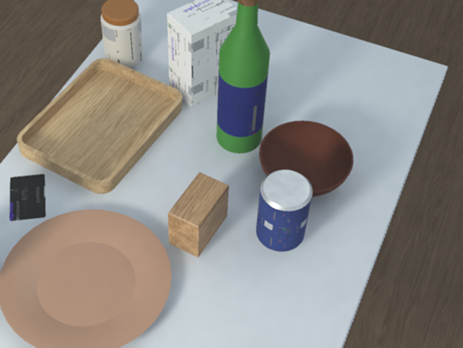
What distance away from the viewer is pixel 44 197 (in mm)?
1236

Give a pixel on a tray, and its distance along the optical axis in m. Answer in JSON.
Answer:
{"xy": [100, 125], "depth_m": 1.333}

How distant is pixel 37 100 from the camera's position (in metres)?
2.236

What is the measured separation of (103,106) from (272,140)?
29.9cm

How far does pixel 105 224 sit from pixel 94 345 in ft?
0.655

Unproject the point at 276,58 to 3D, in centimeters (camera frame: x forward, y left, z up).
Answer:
(145.8, -8.3, 21.1)

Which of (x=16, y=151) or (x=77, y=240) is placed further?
(x=16, y=151)

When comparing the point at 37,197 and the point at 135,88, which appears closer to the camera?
the point at 37,197

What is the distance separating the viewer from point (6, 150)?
83.28 inches

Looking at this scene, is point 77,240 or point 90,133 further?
point 90,133

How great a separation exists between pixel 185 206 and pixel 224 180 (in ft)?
0.488

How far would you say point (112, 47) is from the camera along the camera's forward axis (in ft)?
4.541

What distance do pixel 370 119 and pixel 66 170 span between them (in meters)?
0.518

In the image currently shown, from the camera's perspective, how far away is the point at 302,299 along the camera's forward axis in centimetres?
113.9

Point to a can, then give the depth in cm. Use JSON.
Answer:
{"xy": [283, 210], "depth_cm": 110.6}

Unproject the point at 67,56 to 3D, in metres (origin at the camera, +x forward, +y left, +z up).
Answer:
(2.355, 0.484, 0.347)

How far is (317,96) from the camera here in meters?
1.400

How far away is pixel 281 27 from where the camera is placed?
59.55 inches

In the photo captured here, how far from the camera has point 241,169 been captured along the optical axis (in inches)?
50.71
